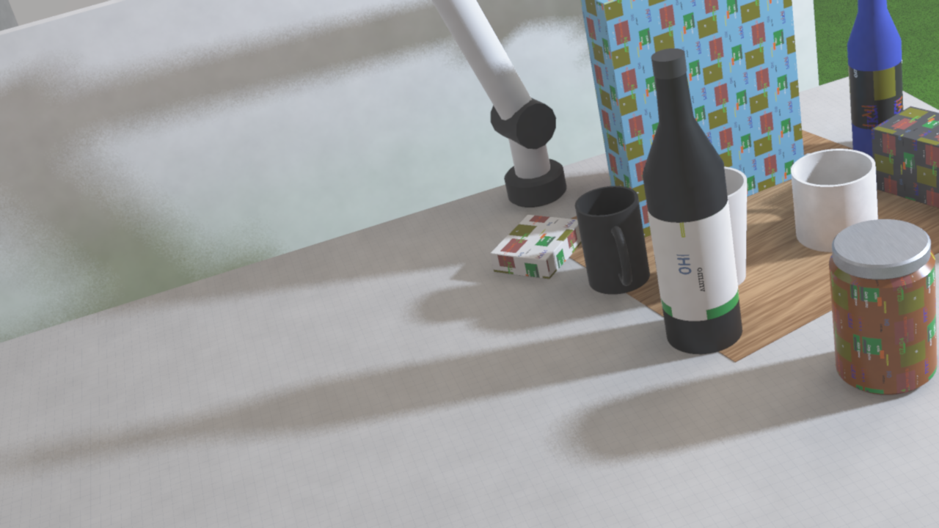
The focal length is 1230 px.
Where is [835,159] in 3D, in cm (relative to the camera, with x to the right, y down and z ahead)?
(40.4, -11.5, 135.1)

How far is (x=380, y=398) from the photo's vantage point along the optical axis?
1257 millimetres

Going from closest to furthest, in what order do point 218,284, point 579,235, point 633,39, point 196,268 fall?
point 633,39, point 579,235, point 218,284, point 196,268

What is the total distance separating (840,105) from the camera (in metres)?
1.624

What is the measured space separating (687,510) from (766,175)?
0.562 metres

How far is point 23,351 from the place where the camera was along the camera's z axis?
1.498 m

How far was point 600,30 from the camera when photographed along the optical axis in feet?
4.320

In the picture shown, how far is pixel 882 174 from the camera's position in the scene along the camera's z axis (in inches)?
54.91

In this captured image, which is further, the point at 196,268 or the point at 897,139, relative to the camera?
the point at 196,268

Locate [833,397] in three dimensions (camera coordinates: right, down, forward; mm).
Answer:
(331, 121, 1112)

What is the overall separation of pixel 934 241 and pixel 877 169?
136 mm

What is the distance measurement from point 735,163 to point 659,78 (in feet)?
1.223

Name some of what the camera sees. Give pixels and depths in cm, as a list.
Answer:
- box (537, 246): 140.7 cm
- jar (884, 306): 104.6 cm

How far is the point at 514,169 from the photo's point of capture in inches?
62.12

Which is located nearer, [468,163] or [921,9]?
[468,163]

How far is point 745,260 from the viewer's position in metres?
1.300

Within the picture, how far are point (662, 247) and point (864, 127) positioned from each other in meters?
0.439

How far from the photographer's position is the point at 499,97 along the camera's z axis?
1482mm
